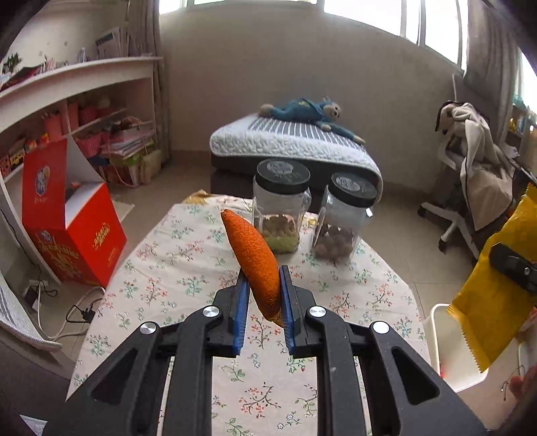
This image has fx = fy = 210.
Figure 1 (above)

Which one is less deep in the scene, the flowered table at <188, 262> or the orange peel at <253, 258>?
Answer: orange peel
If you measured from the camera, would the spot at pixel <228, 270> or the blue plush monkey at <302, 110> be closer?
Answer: spot at pixel <228, 270>
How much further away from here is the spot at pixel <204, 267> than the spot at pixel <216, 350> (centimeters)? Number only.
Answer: 30.1
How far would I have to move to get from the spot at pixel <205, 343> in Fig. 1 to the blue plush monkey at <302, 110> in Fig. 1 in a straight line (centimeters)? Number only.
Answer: 90.7
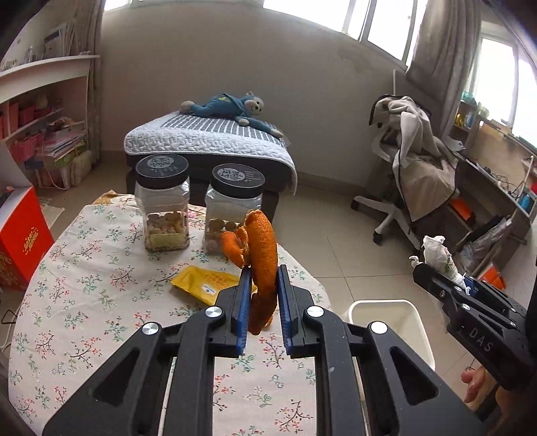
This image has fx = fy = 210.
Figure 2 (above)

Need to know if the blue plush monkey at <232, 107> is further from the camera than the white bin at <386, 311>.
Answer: yep
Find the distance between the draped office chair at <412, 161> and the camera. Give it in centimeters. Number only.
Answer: 74.6
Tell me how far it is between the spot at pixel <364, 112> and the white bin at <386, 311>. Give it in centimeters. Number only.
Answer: 118.5
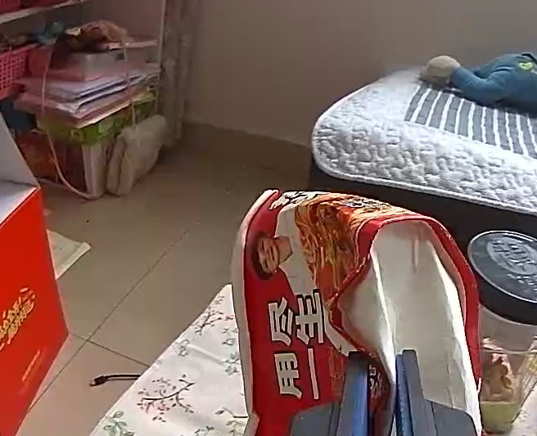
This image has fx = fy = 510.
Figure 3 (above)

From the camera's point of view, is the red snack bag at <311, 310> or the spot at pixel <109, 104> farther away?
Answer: spot at pixel <109, 104>
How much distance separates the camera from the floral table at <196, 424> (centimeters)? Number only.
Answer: 39.4
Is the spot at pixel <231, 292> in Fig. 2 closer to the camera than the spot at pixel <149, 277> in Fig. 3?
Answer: yep
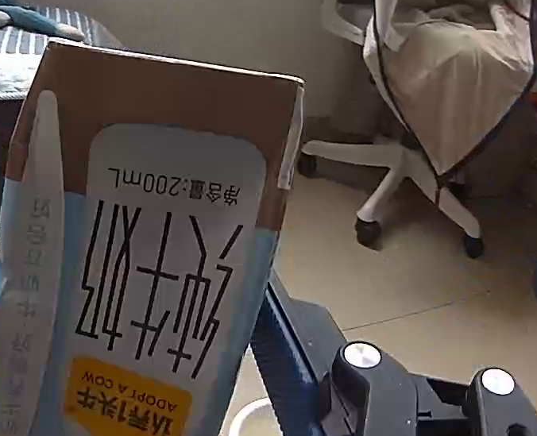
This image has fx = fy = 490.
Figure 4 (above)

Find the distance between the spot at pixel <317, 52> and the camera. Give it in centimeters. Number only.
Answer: 141.3
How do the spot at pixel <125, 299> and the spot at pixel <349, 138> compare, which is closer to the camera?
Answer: spot at pixel <125, 299>
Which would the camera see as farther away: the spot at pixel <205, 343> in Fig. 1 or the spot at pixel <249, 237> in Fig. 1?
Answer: spot at pixel <249, 237> in Fig. 1
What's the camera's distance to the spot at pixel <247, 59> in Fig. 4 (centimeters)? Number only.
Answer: 132.7
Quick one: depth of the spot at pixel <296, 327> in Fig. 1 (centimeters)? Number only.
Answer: 7.1
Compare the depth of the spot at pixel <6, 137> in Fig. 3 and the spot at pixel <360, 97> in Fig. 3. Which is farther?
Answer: spot at pixel <360, 97> in Fig. 3
